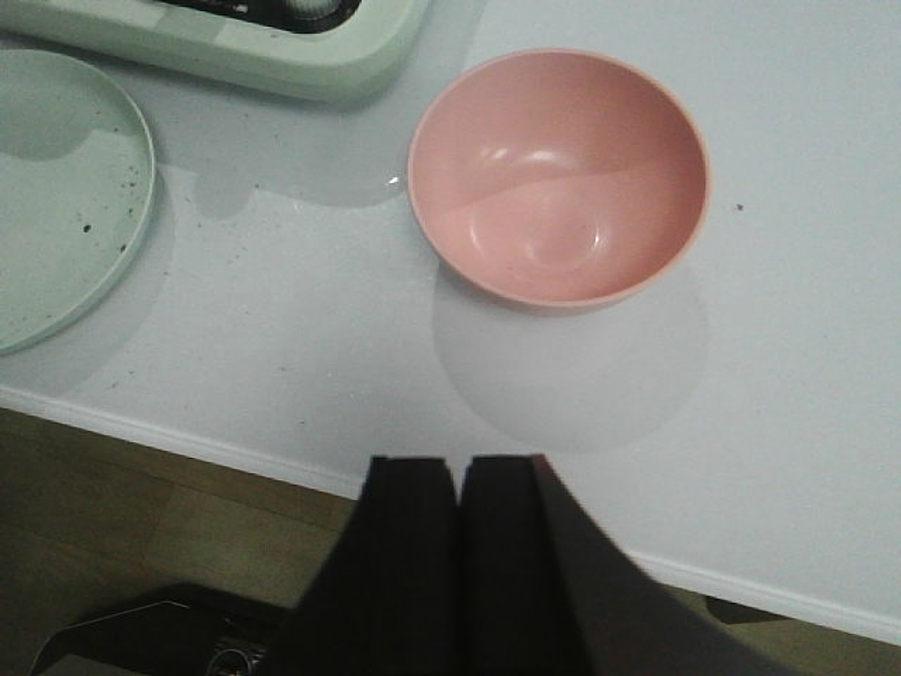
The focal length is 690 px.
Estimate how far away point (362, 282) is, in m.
0.36
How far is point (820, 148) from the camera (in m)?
0.38
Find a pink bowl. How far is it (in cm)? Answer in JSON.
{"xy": [558, 168], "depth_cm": 36.4}
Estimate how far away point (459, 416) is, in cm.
33.1
